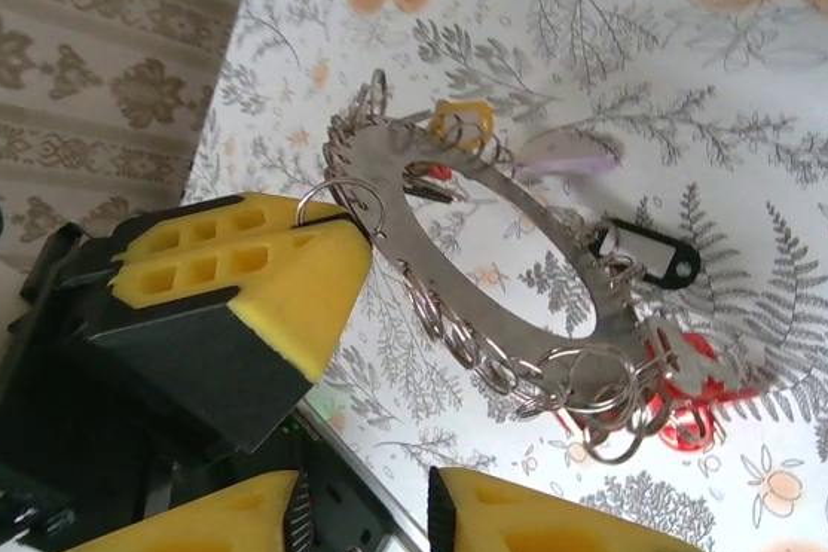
How far across, left or right, is the black tag @ 642,253 from the jaws? Answer: Right 12.5 centimetres.
How far ahead of your fingertips is the black tag @ 642,253, counting only the way the gripper faces? Answer: Around 16.6 centimetres.
